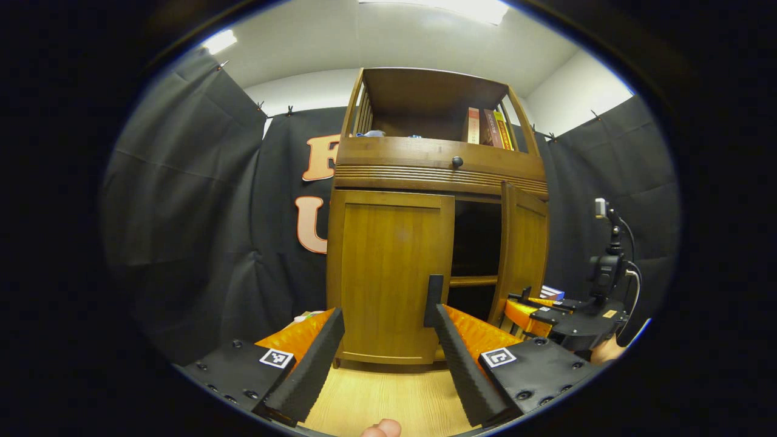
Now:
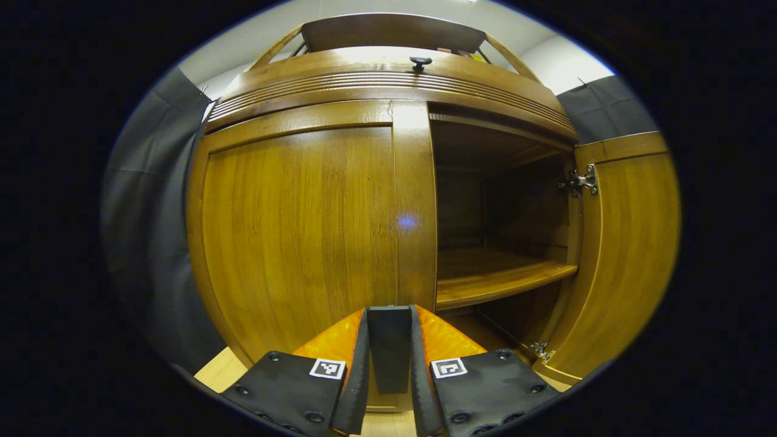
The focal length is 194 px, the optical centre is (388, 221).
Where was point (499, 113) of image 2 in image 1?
[495, 194]
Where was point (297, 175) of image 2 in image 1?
[404, 225]
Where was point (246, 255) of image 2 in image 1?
[373, 257]
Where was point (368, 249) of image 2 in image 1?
[430, 256]
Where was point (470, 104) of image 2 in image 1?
[480, 191]
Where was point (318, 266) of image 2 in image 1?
[409, 263]
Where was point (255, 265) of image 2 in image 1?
[378, 262]
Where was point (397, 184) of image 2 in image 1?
[444, 233]
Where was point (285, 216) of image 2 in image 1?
[398, 242]
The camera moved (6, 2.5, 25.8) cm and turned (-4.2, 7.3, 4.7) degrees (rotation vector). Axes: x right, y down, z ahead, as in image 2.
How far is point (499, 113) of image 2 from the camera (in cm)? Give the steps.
Same point in image 1: (495, 194)
Lens distortion: too large to triangulate
Depth ≈ 17.0 cm
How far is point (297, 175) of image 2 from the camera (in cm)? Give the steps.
Same point in image 1: (404, 225)
Lens distortion: too large to triangulate
Depth ≈ 15.1 cm
